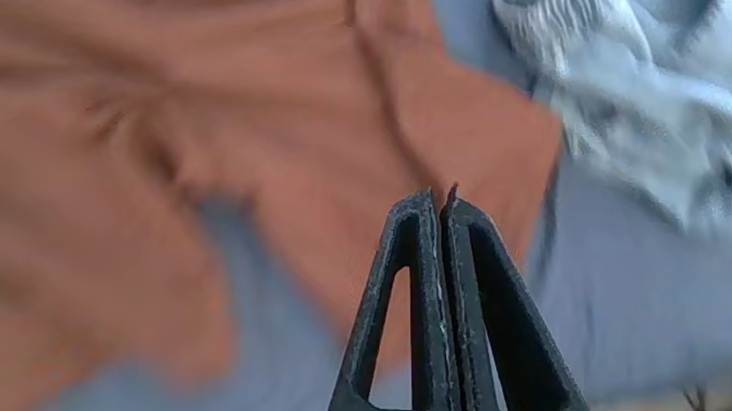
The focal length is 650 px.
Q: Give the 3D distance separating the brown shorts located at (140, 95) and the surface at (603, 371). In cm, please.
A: 44.1 cm
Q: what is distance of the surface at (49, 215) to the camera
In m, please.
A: 0.400 m
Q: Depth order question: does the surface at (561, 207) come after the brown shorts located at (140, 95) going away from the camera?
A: Yes
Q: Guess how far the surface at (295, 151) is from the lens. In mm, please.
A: 460 mm
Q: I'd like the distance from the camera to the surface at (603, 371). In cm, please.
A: 57.0 cm
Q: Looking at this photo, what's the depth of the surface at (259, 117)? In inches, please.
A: 18.7 in
